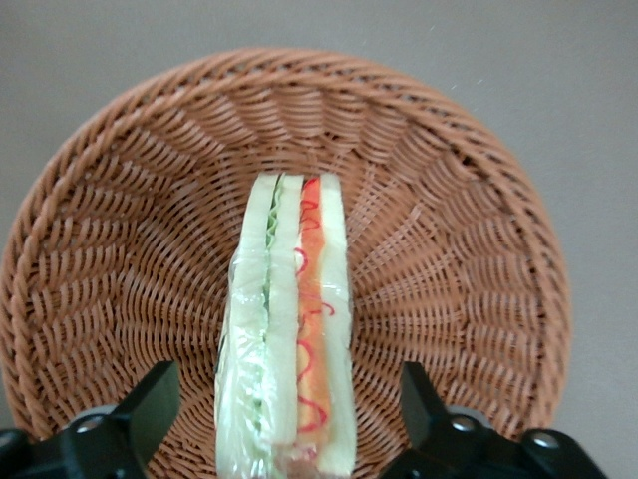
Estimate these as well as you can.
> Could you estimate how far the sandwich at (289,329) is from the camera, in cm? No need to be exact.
15 cm
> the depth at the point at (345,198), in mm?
229 mm
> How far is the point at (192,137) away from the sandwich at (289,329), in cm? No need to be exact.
12 cm
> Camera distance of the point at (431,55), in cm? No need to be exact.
23 cm
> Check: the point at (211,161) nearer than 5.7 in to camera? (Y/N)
N
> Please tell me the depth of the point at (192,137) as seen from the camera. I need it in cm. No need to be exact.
21 cm
